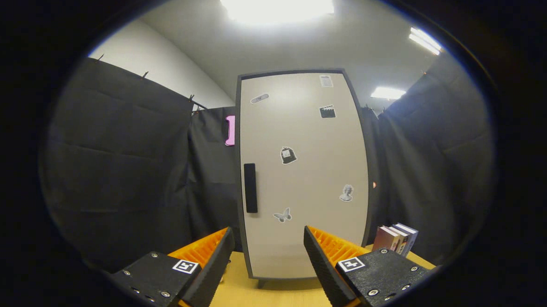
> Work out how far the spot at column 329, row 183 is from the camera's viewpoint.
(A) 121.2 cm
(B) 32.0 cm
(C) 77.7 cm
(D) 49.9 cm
B
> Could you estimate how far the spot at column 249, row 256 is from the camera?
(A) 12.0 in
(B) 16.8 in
A
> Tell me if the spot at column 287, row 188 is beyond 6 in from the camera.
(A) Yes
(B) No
A
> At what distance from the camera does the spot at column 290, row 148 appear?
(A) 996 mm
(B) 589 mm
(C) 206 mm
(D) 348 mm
D
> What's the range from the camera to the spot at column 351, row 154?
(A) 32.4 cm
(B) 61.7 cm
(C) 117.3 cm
A
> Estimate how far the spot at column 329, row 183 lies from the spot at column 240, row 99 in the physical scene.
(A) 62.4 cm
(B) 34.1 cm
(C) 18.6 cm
B
